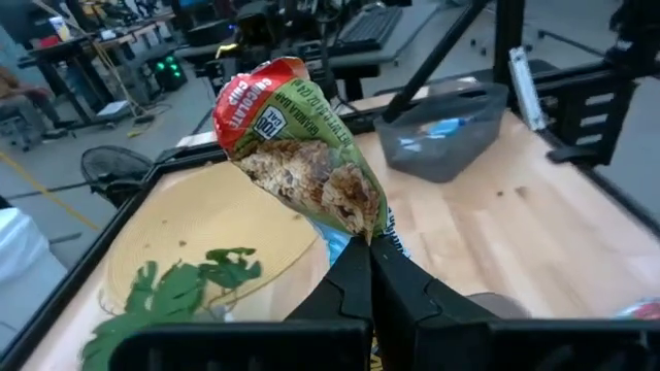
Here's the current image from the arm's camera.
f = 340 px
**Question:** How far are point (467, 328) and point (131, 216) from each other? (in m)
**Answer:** around 0.68 m

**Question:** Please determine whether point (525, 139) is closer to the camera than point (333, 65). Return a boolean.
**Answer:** true

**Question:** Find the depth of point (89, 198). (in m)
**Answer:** around 2.60 m

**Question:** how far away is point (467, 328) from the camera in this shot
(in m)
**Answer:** around 0.04 m

